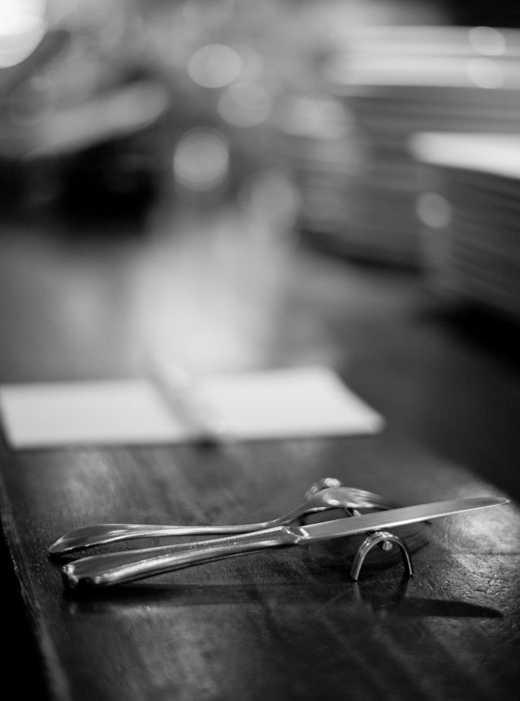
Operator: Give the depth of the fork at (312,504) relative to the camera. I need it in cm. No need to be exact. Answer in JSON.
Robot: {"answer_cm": 52}
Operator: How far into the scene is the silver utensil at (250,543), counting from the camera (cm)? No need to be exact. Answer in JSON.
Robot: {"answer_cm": 49}
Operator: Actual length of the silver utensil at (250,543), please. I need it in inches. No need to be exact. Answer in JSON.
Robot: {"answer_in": 6}
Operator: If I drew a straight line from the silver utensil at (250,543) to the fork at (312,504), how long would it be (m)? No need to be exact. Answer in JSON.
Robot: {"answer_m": 0.04}
